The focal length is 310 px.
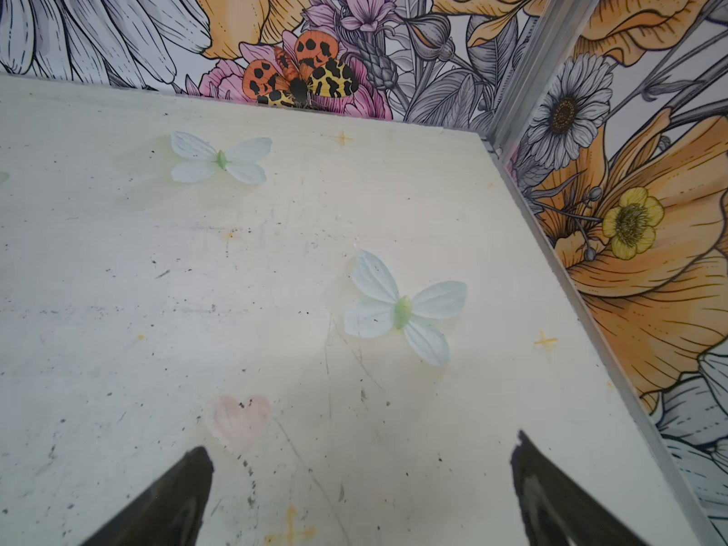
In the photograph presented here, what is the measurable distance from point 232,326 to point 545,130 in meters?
0.457

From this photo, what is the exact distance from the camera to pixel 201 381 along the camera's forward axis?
0.191 metres

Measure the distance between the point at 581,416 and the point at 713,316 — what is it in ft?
0.456

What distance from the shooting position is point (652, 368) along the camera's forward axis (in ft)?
0.930

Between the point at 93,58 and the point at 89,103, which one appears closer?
the point at 89,103

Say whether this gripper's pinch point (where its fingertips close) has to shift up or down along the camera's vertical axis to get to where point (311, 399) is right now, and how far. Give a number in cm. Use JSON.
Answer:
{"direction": "down", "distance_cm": 2.3}

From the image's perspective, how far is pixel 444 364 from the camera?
0.227 m

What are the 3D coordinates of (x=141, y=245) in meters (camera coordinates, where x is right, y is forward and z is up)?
(-0.179, 0.244, 0.021)

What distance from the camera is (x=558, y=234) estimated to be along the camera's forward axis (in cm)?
39.8

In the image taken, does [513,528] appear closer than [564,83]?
Yes

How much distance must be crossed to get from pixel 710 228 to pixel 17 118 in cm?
63.7

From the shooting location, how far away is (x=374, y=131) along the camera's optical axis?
1.342 ft

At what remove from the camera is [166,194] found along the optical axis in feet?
0.922

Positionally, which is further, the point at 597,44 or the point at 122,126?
the point at 597,44

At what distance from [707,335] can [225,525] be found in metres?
0.371

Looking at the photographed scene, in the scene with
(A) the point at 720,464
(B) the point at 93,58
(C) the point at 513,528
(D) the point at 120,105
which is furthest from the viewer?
(B) the point at 93,58

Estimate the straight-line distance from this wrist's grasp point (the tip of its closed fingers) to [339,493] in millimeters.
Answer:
99

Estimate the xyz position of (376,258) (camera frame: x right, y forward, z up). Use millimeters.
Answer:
(11, 277, 11)

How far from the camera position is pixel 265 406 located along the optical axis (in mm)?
188

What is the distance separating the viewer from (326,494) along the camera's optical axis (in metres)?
0.167

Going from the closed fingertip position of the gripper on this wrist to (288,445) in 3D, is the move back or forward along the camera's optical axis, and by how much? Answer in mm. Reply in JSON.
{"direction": "forward", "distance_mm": 86}

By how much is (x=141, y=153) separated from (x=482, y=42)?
0.426m

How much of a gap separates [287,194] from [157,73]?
263mm

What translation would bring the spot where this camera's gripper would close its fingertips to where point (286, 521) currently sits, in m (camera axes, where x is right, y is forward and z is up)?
(-0.040, 0.065, -0.069)

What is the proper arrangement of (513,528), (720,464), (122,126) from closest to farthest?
1. (513,528)
2. (720,464)
3. (122,126)

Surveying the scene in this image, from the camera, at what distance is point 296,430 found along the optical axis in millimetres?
183

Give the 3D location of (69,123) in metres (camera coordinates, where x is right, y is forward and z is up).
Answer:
(-0.302, 0.317, 0.143)
